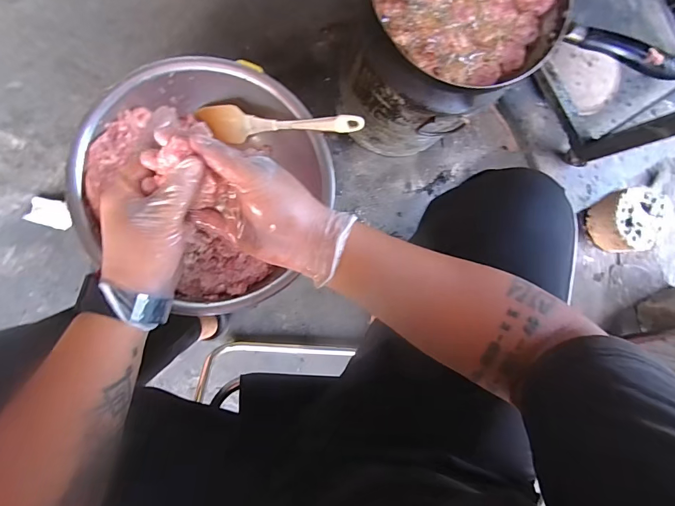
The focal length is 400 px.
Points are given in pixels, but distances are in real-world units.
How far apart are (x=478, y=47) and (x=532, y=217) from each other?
11.33 inches

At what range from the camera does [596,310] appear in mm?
974

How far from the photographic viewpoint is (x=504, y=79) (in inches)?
22.32

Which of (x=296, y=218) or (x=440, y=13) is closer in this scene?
(x=296, y=218)

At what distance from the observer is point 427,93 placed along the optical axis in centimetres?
58.7

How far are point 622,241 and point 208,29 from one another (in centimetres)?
99.4

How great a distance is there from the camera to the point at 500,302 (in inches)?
12.46

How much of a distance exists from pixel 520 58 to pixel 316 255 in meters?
0.454

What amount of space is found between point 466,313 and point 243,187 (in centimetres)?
20.9

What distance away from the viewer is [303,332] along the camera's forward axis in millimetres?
851

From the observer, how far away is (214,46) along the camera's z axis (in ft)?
2.595

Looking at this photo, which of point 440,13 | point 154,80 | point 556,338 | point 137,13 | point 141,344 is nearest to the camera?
point 556,338

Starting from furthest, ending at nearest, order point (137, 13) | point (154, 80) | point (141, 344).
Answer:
point (137, 13), point (154, 80), point (141, 344)

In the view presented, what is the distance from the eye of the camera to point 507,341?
0.313 metres

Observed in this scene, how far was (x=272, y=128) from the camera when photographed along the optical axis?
517 mm

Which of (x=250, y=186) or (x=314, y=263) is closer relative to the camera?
(x=250, y=186)

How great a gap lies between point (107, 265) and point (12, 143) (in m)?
0.628

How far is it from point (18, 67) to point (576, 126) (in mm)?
1012

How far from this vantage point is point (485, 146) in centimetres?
92.2

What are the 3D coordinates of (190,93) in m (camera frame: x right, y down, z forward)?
(-0.192, -0.210, 0.522)

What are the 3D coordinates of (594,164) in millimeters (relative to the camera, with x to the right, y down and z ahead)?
(535, -185, 831)

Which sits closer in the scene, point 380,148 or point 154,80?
point 154,80

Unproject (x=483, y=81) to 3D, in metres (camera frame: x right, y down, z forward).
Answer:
(0.205, -0.241, 0.560)
